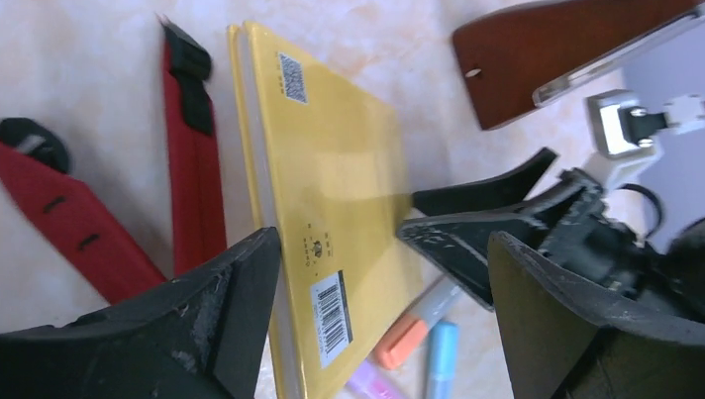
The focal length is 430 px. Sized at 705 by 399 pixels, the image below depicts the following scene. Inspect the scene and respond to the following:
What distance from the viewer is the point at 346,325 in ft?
0.621

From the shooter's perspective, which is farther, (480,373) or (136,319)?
(480,373)

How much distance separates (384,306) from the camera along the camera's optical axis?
0.246 m

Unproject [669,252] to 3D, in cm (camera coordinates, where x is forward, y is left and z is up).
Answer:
(25.8, -20.3, -3.4)

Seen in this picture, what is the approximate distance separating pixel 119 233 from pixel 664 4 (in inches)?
15.38

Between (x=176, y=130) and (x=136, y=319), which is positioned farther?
(x=176, y=130)

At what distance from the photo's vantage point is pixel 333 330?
0.578 ft

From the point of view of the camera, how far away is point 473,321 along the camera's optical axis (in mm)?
398

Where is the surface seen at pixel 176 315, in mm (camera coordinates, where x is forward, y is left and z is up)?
(80, 32, -21)

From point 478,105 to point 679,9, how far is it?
17.8 cm

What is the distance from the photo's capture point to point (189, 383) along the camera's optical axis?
8.5cm

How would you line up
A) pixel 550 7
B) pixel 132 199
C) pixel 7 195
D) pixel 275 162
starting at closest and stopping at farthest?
pixel 275 162
pixel 7 195
pixel 132 199
pixel 550 7

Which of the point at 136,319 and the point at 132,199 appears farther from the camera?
the point at 132,199

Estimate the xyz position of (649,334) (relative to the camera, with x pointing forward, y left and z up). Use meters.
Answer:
(0.060, -0.043, -0.020)

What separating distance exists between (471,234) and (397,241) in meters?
0.053

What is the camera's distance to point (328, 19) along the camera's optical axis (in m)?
0.339

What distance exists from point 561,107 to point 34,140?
538 millimetres

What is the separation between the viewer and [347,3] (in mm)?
352

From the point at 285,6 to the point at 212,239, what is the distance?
0.589ft

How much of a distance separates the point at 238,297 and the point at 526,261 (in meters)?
0.074

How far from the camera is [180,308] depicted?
8.3 cm

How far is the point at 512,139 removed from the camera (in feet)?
1.517

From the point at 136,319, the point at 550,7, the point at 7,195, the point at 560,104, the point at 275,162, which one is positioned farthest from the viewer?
the point at 560,104
